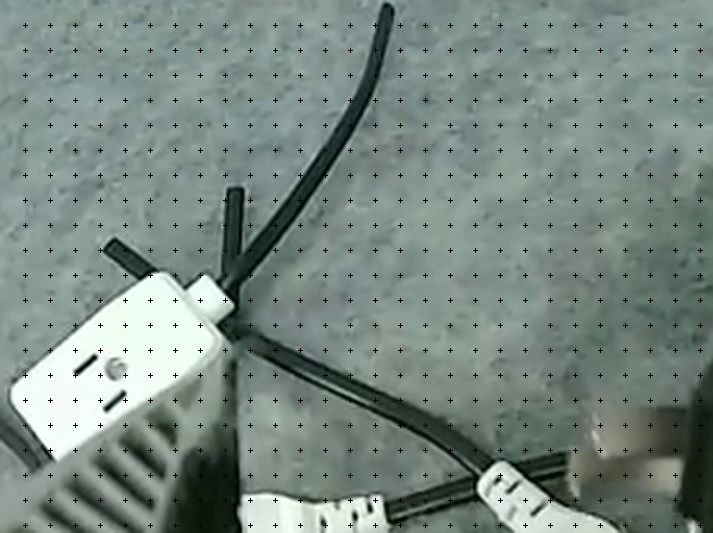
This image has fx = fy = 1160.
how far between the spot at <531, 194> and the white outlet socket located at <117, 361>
roughly 11.6 cm
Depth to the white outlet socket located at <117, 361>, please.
roughly 29.0 cm
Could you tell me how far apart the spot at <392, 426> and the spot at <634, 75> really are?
roughly 12.2 cm
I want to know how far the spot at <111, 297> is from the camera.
roughly 33.4 cm
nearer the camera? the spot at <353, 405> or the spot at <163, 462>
the spot at <163, 462>
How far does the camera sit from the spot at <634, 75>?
roughly 32.4 cm
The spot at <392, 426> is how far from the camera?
roughly 28.3 cm
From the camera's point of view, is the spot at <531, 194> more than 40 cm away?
no
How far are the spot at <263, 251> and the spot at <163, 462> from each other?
roughly 20.0 cm
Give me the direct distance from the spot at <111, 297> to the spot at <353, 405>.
roughly 8.7 cm
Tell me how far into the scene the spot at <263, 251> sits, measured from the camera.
roughly 30.4 cm
